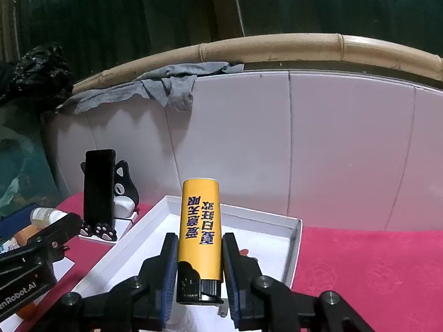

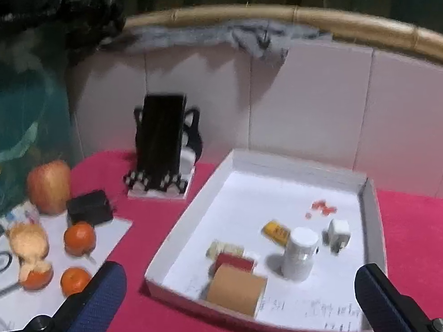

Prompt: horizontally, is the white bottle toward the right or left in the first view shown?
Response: Left.

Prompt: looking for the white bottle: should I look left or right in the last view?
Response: Right.

